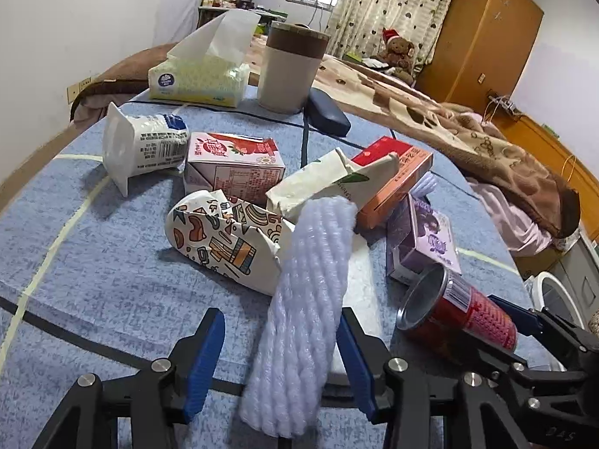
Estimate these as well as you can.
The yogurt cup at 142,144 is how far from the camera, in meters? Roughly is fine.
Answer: 0.16
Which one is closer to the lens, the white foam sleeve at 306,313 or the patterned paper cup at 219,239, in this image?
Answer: white foam sleeve
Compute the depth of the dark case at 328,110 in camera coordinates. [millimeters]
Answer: 336
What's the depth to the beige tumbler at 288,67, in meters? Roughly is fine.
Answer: 0.29
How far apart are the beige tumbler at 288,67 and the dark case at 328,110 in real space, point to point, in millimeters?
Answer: 84
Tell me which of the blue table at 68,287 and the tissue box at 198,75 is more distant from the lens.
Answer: tissue box
